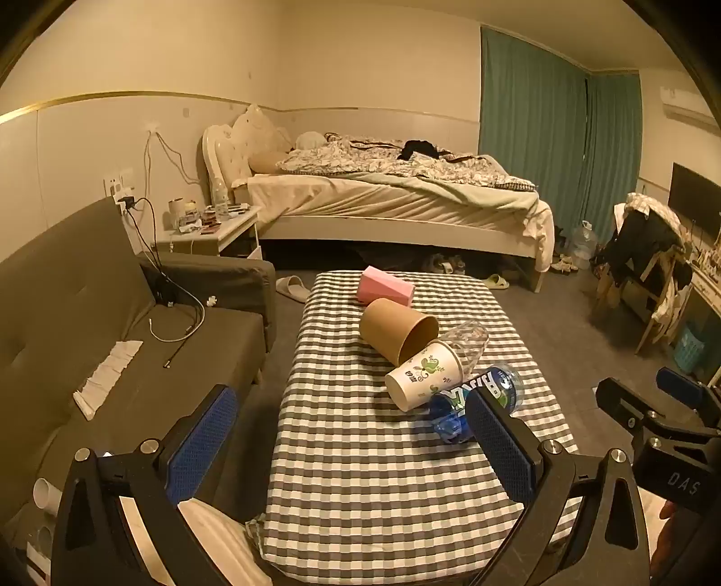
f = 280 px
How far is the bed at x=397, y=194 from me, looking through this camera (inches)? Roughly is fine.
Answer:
54 in
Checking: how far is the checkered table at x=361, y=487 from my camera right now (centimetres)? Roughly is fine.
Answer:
25 cm
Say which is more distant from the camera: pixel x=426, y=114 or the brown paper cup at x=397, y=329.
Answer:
Pixel x=426, y=114
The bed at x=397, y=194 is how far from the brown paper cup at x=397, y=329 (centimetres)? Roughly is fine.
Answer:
121 cm
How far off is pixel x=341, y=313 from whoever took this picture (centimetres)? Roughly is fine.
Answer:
50 cm
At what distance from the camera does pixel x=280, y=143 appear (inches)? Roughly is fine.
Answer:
82 in
